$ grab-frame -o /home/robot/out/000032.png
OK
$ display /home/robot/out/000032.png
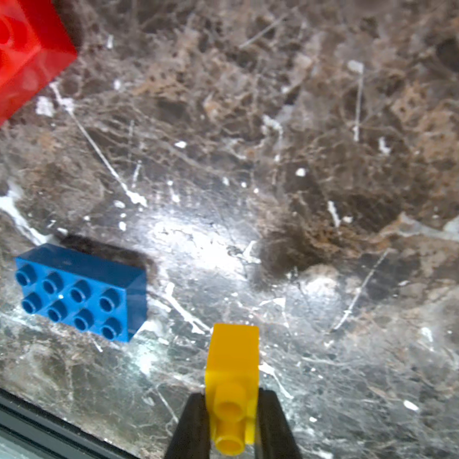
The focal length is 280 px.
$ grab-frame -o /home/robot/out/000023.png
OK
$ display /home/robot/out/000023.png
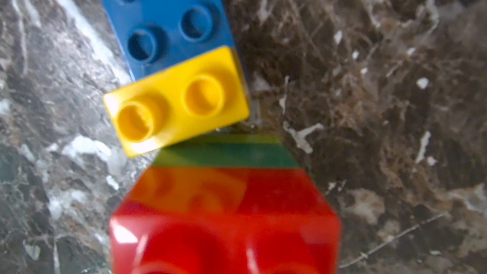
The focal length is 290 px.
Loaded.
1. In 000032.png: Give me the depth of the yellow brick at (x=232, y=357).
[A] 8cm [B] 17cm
A
